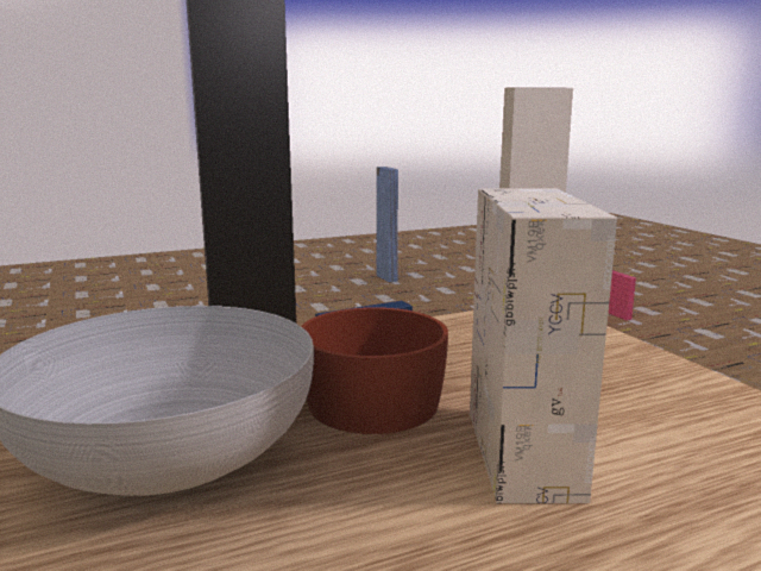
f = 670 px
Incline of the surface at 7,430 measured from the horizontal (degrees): 84 deg
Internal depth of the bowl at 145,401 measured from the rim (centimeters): 8.8 cm
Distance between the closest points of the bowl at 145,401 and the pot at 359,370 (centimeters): 0.6 cm
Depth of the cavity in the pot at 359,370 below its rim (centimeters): 6.6 cm
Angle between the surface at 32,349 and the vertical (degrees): 2 deg
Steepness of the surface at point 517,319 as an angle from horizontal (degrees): 90 deg
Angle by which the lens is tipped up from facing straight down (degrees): 74 deg
